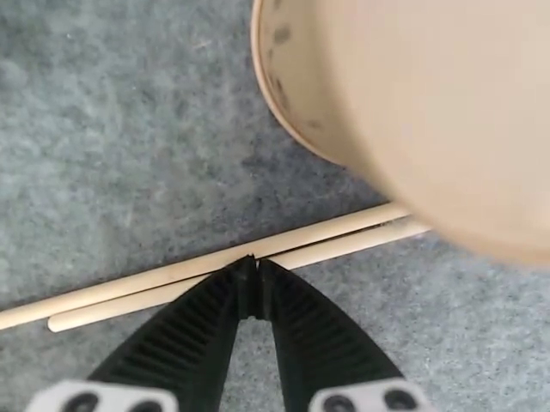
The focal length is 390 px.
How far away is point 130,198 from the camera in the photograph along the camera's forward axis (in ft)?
0.433

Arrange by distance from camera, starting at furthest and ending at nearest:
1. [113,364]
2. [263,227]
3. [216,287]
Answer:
[263,227] > [216,287] > [113,364]

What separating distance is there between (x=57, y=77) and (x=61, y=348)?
0.318ft

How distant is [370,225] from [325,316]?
47mm

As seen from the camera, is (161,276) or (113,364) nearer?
(113,364)

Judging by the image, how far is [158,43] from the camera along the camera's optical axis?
119mm

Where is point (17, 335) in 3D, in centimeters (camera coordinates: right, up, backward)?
(-9.3, -4.9, -14.3)

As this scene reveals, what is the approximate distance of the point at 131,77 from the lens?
0.396 feet

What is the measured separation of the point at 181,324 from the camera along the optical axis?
0.097 m

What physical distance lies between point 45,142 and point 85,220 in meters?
0.028

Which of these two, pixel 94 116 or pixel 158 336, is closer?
pixel 158 336

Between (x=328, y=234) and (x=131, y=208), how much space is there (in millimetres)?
68

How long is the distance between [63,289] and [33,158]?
0.047 metres

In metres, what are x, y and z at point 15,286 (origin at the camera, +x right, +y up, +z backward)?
(-0.091, -0.030, -0.138)

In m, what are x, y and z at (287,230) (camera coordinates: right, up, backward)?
(0.006, -0.010, -0.138)

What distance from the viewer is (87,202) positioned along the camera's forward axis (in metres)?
0.132

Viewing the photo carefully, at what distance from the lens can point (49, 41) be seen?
0.381ft

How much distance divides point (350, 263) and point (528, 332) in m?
0.079

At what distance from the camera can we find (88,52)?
11.8 centimetres

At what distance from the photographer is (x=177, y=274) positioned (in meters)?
0.138

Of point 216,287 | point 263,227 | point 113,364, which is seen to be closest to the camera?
point 113,364

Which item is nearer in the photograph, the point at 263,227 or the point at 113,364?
the point at 113,364

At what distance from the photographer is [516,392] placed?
0.528 ft
